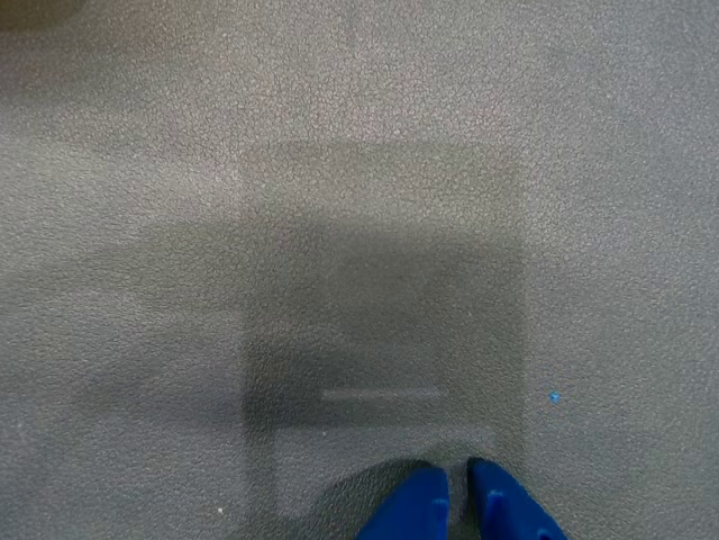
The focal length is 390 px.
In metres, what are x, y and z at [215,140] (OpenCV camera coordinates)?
(-0.031, -0.029, 0.085)

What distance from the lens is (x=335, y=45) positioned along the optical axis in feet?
0.28

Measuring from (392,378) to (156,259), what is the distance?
0.06 meters

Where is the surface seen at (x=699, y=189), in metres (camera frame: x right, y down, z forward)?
(0.078, -0.020, 0.089)

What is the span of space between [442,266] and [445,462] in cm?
4.4

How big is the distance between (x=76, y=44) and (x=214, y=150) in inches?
1.47

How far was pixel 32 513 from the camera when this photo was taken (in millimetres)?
85

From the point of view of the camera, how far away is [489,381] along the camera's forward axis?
88 millimetres

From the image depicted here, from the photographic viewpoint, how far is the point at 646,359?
89mm

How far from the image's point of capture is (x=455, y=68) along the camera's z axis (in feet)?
0.28

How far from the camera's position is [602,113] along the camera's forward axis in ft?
0.29

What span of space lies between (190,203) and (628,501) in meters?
0.12

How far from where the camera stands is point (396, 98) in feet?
0.28

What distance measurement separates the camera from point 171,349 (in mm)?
85

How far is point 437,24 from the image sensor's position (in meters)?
0.09

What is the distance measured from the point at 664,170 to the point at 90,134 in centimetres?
12.7

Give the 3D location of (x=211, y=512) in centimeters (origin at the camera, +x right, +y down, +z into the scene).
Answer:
(-3.2, 5.3, 8.7)

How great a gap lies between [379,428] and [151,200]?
0.231 feet
